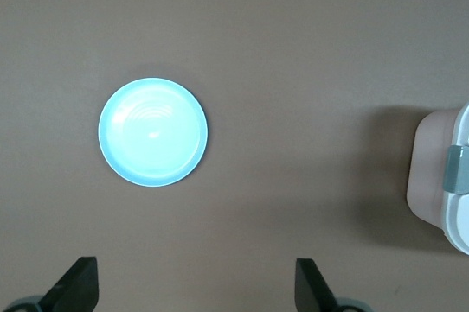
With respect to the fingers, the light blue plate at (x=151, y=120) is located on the left.
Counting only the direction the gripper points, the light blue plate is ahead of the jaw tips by 16.7 inches.
